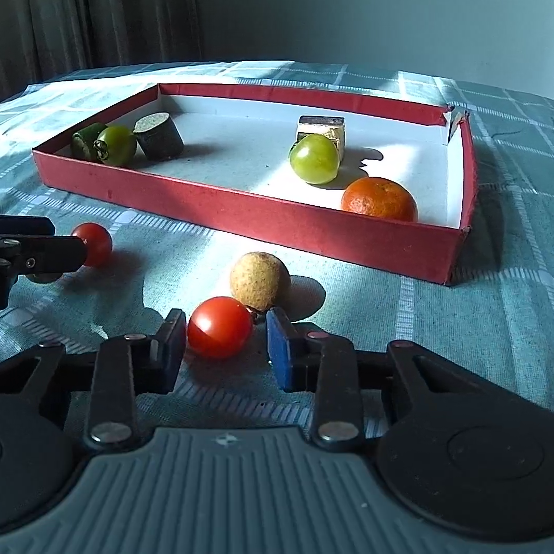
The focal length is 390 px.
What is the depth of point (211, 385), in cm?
14.4
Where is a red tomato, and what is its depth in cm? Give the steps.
Location: (219, 328)
Endpoints: (200, 355), (237, 300)
Size in the image = sqrt((237 - 200)**2 + (355 - 300)**2) = 66 px
Real size ~ 2.5 cm
Distance = focal length * real size / size in the image = 390 * 2.5 / 66 = 14.8 cm
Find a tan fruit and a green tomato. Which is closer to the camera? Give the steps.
Tan fruit: pixel (259, 279), depth ~ 16.7 cm
Green tomato: pixel (314, 157), depth ~ 25.3 cm
Depths: 16.7 < 25.3
Closer: tan fruit
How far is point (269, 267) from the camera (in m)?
0.170
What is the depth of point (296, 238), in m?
0.205
